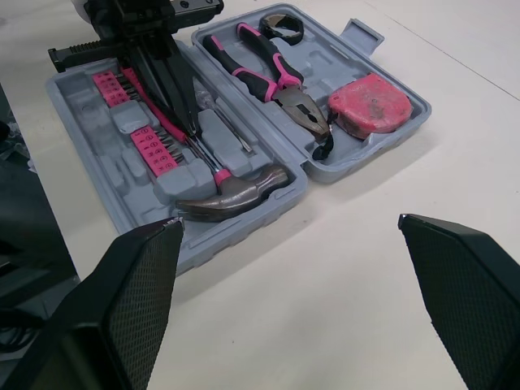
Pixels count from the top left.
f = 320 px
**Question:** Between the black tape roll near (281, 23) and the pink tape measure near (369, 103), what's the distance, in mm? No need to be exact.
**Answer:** 150 mm

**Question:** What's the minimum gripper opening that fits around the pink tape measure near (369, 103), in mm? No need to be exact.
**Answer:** 60 mm

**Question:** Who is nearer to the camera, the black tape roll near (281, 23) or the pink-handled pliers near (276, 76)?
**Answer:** the pink-handled pliers

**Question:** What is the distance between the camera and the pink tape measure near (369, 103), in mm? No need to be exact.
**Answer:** 255 mm

